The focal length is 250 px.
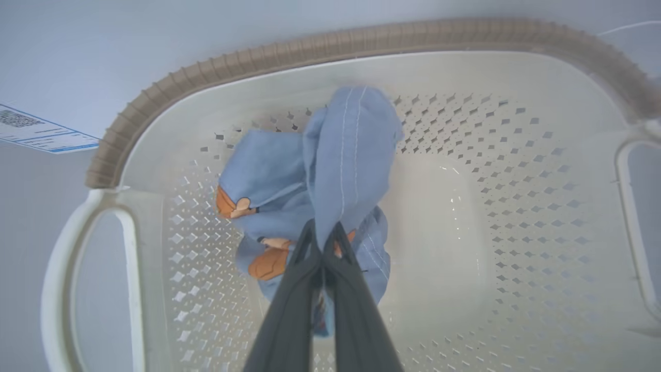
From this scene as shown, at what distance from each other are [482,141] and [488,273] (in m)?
0.107

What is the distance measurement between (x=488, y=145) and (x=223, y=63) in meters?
0.179

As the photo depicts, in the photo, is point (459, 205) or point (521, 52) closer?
point (521, 52)

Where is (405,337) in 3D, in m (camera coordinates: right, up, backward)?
(0.064, -0.134, -0.211)

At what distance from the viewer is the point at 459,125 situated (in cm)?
18.3

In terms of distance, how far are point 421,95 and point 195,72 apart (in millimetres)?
140

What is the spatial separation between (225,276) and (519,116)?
9.92 inches

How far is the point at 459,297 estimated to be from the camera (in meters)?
0.208

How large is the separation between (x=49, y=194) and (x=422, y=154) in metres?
0.391

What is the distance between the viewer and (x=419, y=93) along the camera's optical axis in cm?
16.9

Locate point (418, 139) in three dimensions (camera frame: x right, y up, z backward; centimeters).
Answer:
(7.6, 3.4, -21.4)

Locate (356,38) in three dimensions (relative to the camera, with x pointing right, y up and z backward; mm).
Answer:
(15, 76, -134)

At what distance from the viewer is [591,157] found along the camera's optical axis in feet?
0.397

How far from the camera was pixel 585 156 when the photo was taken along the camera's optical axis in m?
0.124

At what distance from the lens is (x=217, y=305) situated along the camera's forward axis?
0.685 ft

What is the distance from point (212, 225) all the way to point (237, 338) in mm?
97

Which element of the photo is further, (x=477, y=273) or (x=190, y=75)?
(x=477, y=273)

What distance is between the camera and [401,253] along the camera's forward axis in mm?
234

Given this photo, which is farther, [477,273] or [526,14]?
[477,273]

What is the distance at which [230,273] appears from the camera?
22.5 cm

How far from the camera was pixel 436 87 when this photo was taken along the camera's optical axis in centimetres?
16.2
